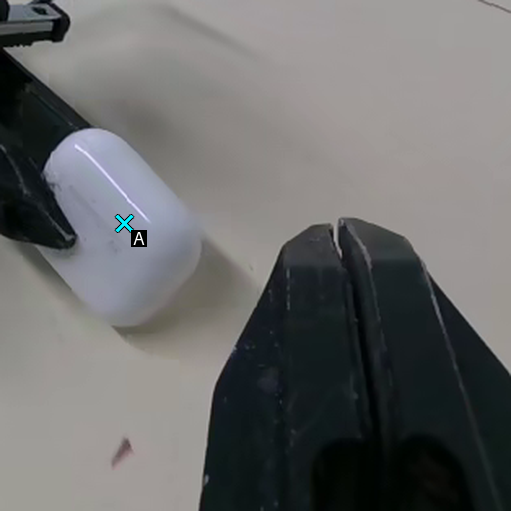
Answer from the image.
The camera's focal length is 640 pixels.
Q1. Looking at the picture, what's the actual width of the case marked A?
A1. That'd be about 0.052 m.

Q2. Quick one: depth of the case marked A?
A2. Roughly 0.172 m.

